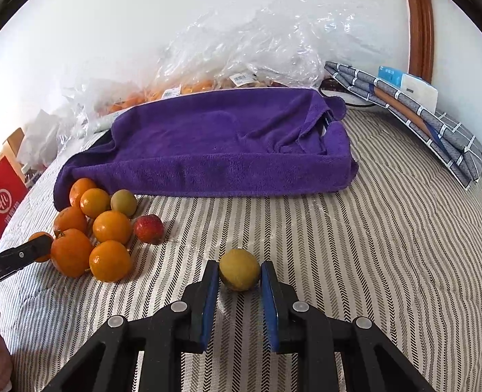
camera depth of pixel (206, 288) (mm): 86
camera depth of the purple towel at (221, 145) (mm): 240
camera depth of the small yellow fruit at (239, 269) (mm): 105
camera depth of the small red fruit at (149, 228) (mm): 144
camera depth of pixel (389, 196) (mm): 162
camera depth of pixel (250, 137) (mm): 234
